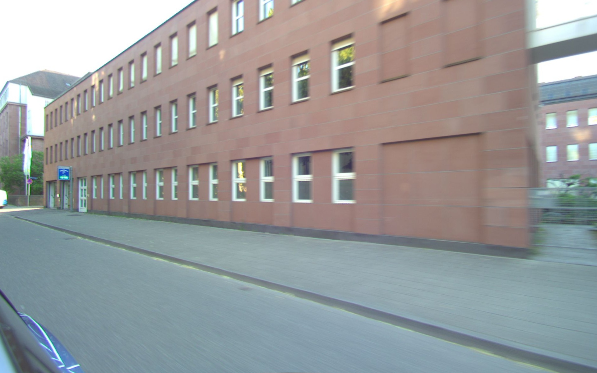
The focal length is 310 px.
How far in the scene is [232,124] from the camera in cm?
1149

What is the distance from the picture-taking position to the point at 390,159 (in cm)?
768

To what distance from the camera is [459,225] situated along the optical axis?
6.69 meters

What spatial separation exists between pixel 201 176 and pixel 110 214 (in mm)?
9566

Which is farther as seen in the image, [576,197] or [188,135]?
[188,135]

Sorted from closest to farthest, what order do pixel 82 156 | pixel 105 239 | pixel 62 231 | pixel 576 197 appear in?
1. pixel 576 197
2. pixel 105 239
3. pixel 62 231
4. pixel 82 156

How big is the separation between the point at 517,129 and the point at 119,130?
63.8 feet

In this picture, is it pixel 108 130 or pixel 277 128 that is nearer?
pixel 277 128

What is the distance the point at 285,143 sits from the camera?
32.1ft

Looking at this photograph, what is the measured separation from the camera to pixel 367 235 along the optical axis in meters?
7.96

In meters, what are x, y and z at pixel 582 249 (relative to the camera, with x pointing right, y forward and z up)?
(6.39, 6.86, -1.37)

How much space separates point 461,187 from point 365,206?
7.43ft

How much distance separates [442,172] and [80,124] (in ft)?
82.1

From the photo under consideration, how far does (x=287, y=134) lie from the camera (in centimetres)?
972

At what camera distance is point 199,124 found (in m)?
12.9

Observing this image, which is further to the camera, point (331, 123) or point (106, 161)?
point (106, 161)

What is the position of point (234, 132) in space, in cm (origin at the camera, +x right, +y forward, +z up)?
(-218, 1138, 190)

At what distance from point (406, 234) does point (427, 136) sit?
2.26 meters

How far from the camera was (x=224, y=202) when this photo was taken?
1172 centimetres

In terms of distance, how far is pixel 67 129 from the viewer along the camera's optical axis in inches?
975

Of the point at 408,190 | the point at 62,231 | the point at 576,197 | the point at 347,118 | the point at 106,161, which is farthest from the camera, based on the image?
the point at 106,161

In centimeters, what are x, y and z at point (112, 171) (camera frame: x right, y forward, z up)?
(-1092, 1870, 81)

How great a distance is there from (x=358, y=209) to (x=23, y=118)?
5940 centimetres
